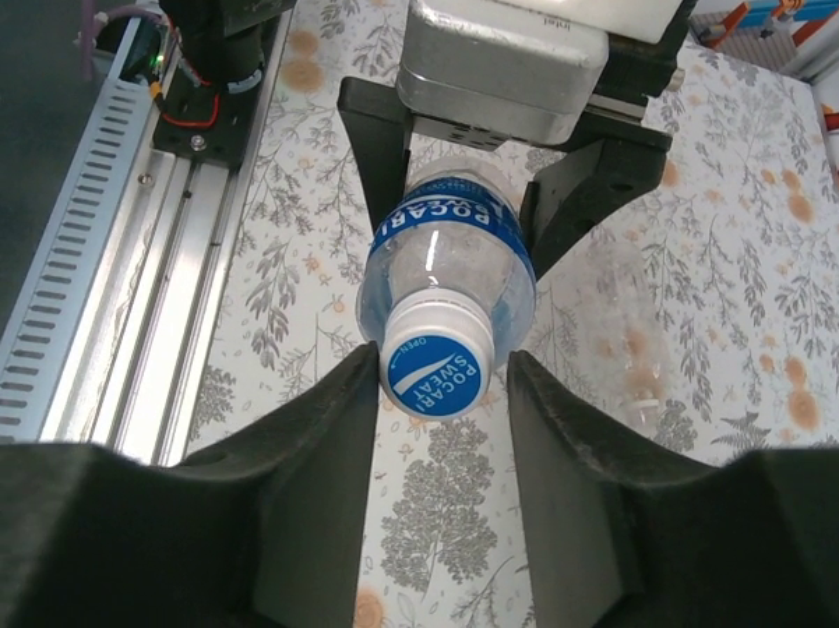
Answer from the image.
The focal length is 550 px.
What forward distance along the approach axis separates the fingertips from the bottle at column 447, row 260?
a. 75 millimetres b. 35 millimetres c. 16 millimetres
b
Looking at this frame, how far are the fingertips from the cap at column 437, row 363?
9 millimetres
